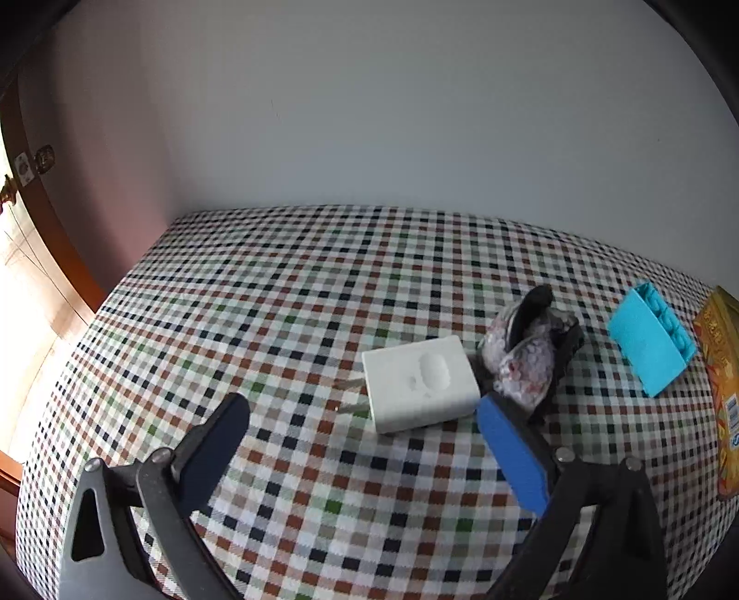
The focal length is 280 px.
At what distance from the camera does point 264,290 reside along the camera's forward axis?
244mm

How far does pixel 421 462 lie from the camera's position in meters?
0.144

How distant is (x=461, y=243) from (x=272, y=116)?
0.822 ft

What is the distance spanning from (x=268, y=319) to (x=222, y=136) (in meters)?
0.247

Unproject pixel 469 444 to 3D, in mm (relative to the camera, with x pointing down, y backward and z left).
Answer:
(76, -147, -64)

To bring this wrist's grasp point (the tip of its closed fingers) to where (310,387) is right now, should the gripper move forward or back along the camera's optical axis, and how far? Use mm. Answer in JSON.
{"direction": "forward", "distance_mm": 50}

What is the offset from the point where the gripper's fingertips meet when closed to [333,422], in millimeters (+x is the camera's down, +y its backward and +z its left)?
(31, -34, 17)

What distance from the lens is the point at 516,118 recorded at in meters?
0.202

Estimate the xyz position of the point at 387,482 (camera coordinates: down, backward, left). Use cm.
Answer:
(9.3, -13.8, -1.4)

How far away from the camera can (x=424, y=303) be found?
0.724 feet

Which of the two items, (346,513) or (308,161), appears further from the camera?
(308,161)

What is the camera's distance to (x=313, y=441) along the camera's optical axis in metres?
0.157

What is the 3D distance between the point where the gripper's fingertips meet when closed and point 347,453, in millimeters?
51

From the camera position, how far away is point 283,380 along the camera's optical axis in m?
0.185

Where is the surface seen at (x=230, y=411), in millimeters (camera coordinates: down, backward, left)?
(35, -90, 47)

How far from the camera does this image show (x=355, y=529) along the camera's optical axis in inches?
4.80

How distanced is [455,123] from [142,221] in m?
0.512

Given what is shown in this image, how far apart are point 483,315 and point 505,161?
18.0cm

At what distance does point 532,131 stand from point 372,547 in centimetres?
37.0

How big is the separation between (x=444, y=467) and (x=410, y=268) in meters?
0.169

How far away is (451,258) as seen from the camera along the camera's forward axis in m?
0.256

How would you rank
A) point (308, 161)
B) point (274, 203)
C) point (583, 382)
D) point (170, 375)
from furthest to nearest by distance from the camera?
point (274, 203) > point (308, 161) > point (170, 375) > point (583, 382)

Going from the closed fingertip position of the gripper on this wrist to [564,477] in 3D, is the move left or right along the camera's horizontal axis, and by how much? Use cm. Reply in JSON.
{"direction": "right", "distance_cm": 5.6}

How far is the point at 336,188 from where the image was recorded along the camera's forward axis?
0.311m

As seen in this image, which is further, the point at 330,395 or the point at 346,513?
the point at 330,395

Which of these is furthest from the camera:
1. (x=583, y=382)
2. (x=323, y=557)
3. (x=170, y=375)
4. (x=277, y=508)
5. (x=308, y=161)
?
(x=308, y=161)

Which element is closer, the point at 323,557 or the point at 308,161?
the point at 323,557
